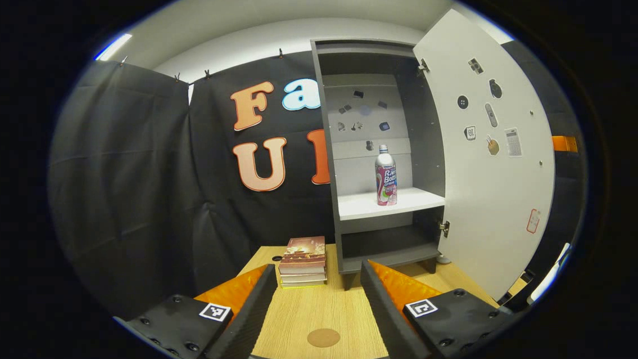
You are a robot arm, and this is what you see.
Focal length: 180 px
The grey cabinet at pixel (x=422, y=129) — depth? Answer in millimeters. about 578 millimeters
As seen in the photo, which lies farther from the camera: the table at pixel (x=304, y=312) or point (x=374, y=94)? point (x=374, y=94)
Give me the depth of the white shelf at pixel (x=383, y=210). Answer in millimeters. about 476 millimeters
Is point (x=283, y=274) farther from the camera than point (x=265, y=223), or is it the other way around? point (x=265, y=223)
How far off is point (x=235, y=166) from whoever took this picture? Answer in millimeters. about 981 millimeters
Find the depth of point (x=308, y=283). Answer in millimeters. about 569 millimeters
